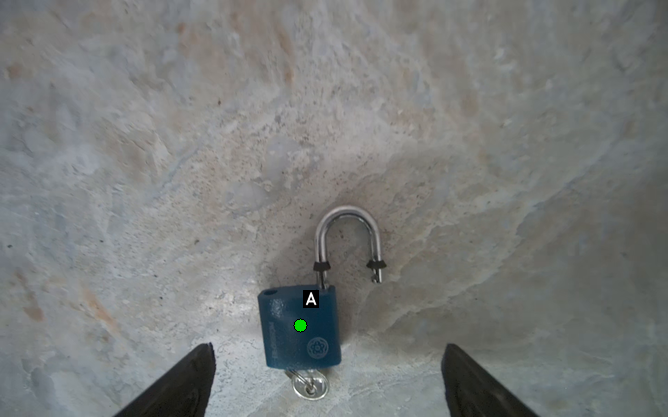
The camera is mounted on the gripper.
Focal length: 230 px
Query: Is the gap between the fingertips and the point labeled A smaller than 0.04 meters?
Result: Yes.
